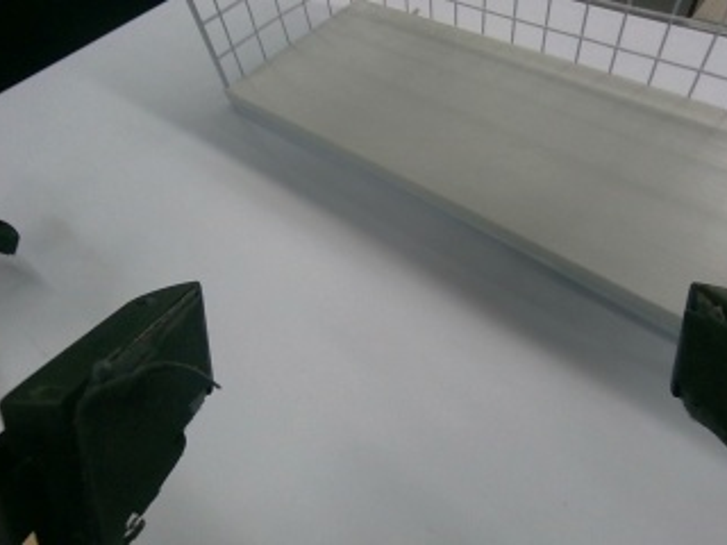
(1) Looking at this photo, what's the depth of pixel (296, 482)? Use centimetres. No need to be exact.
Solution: 22
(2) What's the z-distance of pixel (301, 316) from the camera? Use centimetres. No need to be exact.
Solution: 27
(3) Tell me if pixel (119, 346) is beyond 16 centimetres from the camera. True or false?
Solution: False
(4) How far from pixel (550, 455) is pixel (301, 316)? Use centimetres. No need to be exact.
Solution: 14
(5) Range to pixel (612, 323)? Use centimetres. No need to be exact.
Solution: 23
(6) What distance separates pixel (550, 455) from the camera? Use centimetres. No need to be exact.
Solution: 21
